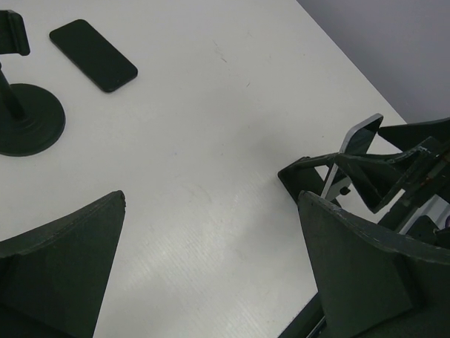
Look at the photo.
What is the remaining forward travel for the fingers to reach the phone stand located at 21,119, in cm?

21.6

does the gripper need to shift right to line up with the phone stand located at 21,119
Reply YES or NO.

NO.

